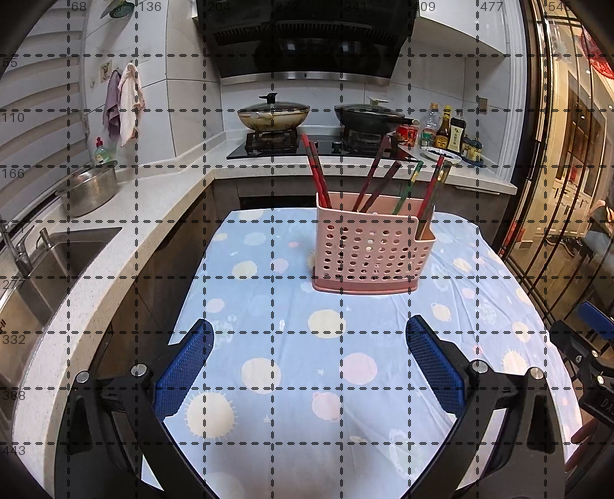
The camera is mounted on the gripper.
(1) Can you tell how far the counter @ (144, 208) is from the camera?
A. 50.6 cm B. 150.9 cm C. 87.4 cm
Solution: A.
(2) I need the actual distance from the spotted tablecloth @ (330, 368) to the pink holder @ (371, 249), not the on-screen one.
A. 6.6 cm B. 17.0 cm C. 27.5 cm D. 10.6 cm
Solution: B.
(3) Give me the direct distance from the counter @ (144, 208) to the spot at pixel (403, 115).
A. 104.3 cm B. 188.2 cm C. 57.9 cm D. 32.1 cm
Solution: A.
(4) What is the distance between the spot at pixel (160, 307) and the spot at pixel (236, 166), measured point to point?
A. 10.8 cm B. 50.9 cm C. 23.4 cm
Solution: B.
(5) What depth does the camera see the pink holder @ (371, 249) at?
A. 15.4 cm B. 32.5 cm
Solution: B.
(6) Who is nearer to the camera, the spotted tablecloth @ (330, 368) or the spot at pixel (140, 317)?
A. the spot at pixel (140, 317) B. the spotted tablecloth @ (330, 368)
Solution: B.
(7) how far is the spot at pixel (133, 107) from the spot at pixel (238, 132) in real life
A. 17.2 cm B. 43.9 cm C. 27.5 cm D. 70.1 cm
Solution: D.
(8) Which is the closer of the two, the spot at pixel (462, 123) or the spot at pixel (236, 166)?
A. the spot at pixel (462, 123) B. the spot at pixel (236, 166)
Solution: B.
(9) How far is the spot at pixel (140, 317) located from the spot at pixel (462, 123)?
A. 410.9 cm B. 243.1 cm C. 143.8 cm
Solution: C.
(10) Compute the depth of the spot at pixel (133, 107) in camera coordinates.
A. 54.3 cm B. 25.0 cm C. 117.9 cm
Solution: A.
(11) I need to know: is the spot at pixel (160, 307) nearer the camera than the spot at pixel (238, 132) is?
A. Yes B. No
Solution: A.
